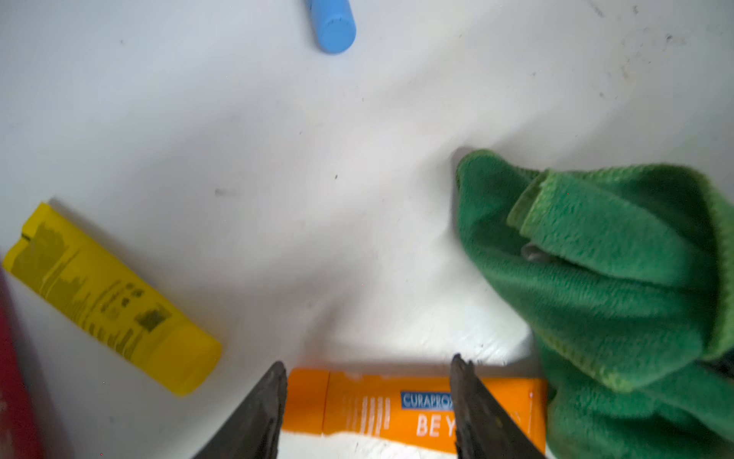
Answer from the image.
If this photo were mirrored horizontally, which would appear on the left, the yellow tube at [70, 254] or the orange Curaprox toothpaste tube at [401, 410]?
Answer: the orange Curaprox toothpaste tube
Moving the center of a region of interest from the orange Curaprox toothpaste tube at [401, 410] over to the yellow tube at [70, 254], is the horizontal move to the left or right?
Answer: left
